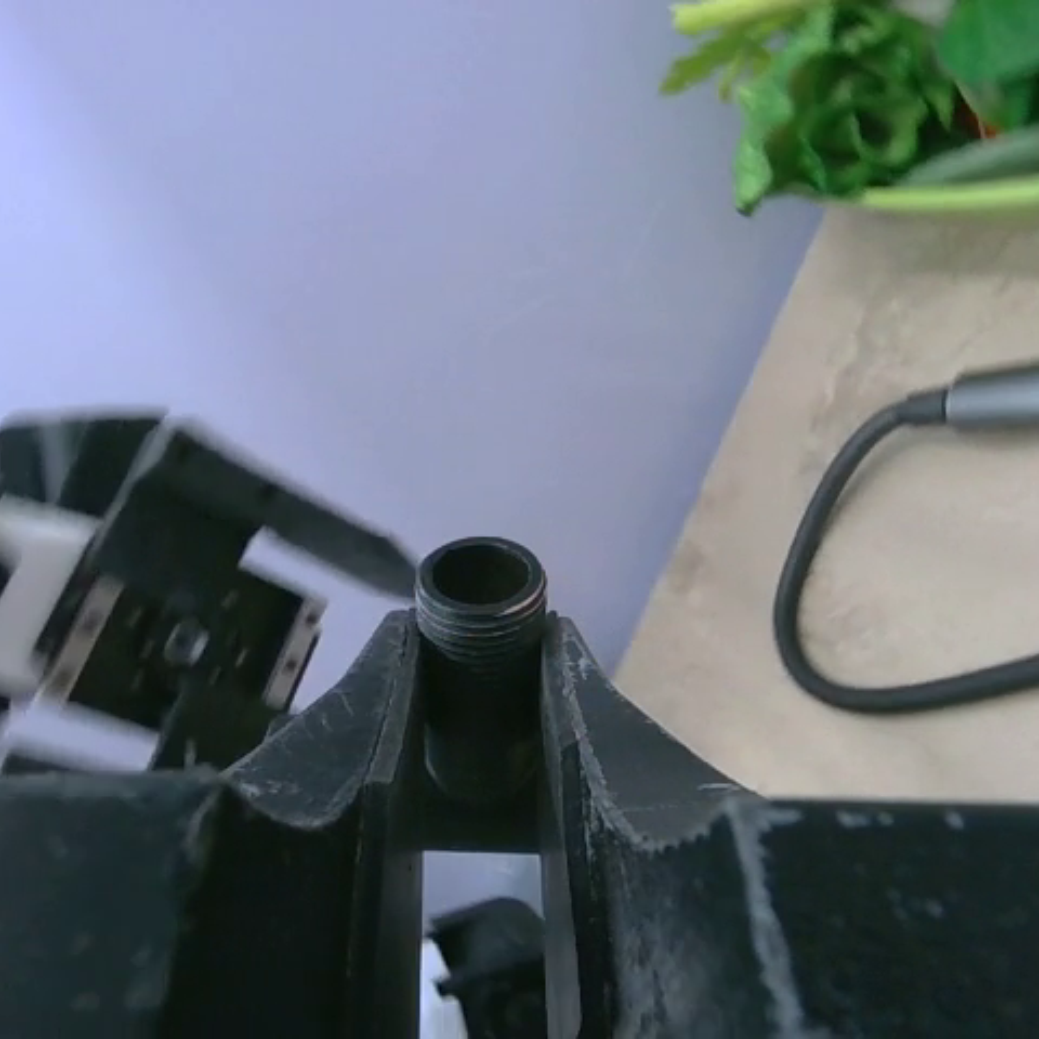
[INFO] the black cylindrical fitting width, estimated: 0.016 m.
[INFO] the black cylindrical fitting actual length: 0.042 m.
